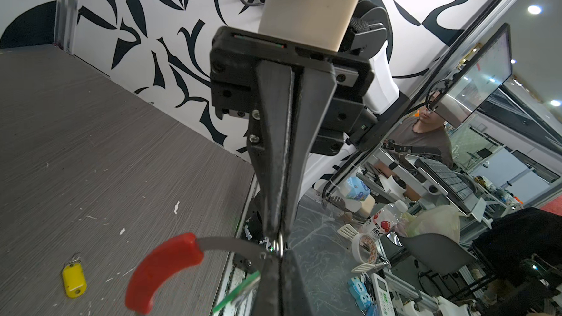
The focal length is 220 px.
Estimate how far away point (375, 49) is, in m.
0.23
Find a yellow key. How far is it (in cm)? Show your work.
Location: (74, 282)
Endpoints: (69, 262), (78, 296)
Size in pixels = sqrt((78 - 69)**2 + (296 - 262)**2) = 35 px
Actual size ~ 5.0 cm
Distance = focal length * actual size / size in pixels = 220 * 5.0 / 35 = 31.4 cm
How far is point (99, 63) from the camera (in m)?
0.73
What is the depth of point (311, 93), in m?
0.11
